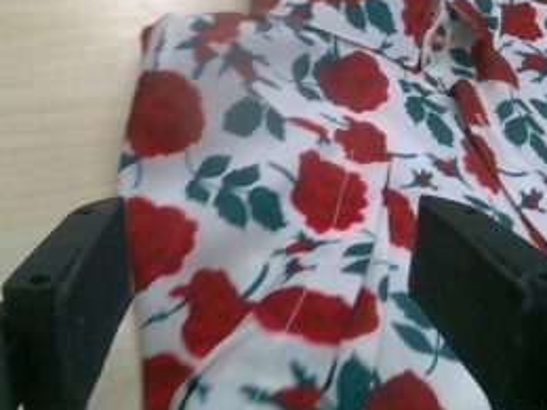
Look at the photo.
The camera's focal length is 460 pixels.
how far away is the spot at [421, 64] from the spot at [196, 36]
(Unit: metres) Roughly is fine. 0.12 m
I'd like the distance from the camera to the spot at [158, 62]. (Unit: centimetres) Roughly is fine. 19 cm
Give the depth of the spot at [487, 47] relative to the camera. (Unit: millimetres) 247 mm
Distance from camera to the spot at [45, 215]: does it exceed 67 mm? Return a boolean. true
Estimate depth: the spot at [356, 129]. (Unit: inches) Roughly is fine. 9 in
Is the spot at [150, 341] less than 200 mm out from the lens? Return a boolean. true
